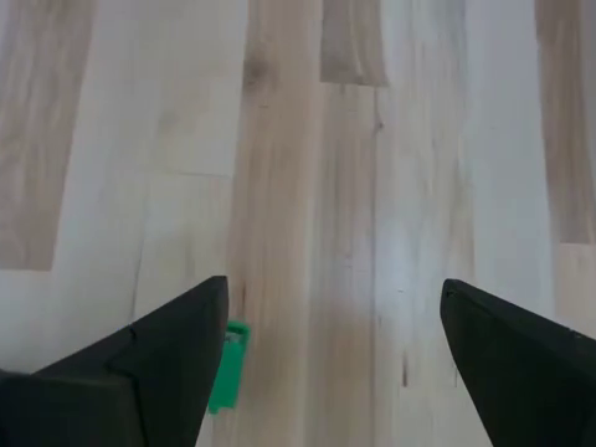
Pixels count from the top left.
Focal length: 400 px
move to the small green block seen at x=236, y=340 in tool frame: Left by 3.9 centimeters, down by 5.6 centimeters and forward by 5.5 centimeters.
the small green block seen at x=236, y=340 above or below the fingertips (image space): Below.
